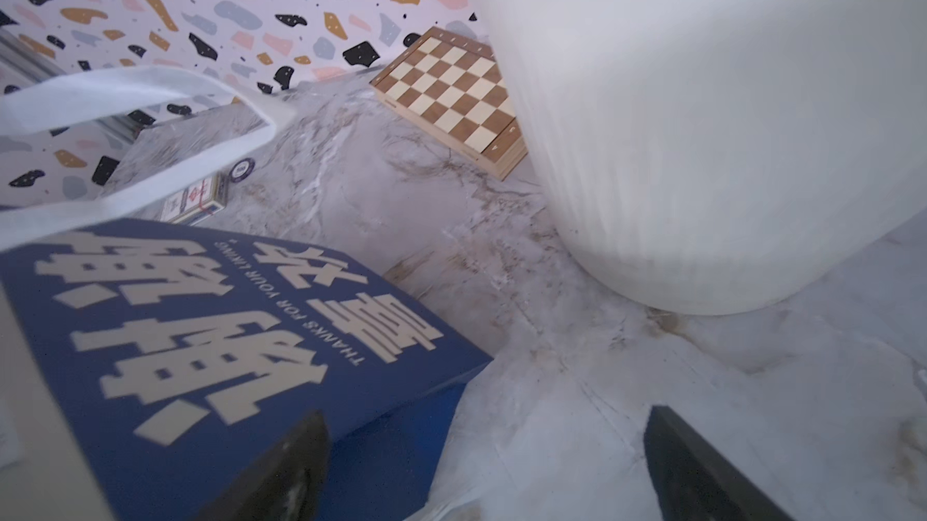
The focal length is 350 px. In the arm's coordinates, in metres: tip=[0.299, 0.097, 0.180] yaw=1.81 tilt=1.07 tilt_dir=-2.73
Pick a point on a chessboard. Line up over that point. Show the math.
Chessboard: pixel (440, 84)
Going straight down, the gripper lands at: (566, 455)
Gap right in the image ≈ -0.101 m
Gap up in the image ≈ 0.342 m
Image right, in the arm's axes = (cos(yaw), sin(yaw)) = (cos(1.81), sin(1.81)) = (-0.237, 0.972)
Image up, in the arm's axes = (-sin(yaw), cos(yaw)) = (-0.972, -0.237)
Move = gap right × image right + gap up × image up = -0.101 × (-0.237, 0.972) + 0.342 × (-0.972, -0.237) = (-0.308, -0.179) m
Target = tip + move = (0.299, 0.097) + (-0.308, -0.179) = (-0.009, -0.082) m
Length of the move = √((-0.308)² + (-0.179)²) = 0.356 m
Lined up before the move (within 0.02 m)? 0.356 ≥ 0.02, so no
